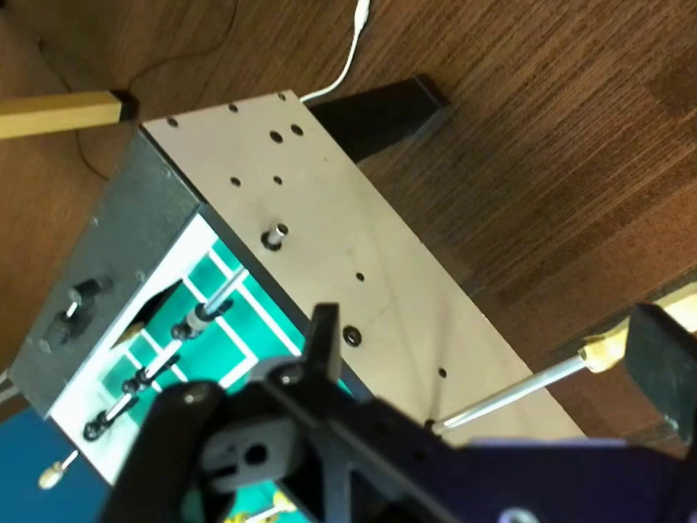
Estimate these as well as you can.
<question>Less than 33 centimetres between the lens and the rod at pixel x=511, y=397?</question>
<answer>no</answer>
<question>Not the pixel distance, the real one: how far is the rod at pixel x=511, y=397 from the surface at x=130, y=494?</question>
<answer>53.3 centimetres</answer>
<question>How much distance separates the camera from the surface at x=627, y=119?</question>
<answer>116.2 centimetres</answer>
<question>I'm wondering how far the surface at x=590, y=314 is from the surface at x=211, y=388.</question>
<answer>144.2 centimetres</answer>
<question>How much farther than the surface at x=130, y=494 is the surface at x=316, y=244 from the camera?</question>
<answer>60.8 centimetres</answer>
